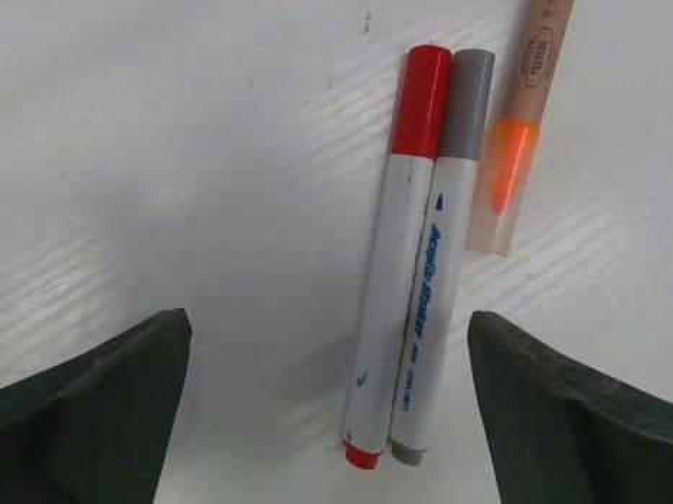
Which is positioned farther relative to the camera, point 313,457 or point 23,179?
point 313,457

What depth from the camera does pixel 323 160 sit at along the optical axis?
0.160 m

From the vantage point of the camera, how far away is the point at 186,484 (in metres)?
0.165

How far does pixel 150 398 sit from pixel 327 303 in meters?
0.059

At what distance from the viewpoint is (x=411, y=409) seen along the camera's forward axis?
0.541 feet

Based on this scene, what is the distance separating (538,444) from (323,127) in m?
0.100

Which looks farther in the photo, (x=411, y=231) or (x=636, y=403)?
(x=411, y=231)

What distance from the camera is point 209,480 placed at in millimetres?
166

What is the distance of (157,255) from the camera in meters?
0.155

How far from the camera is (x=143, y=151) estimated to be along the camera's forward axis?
0.496 ft

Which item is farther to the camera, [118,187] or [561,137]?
[561,137]

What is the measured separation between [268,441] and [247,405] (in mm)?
13

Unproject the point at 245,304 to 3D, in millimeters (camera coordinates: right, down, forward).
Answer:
(-26, 15, 161)

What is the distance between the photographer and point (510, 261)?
0.174 metres

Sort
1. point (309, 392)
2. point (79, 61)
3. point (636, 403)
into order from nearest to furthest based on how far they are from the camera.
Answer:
point (636, 403), point (79, 61), point (309, 392)

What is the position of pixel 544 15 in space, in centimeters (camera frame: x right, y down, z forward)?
(5.8, -6.7, 15.7)

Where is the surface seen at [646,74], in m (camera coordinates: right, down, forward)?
(0.097, -0.056, 0.173)

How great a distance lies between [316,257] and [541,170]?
7.4cm

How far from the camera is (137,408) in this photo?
0.117 m

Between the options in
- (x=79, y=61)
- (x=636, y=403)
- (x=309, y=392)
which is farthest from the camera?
(x=309, y=392)

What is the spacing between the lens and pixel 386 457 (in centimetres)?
17.5

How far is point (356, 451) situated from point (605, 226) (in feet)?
0.345

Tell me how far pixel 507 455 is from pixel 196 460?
93 mm
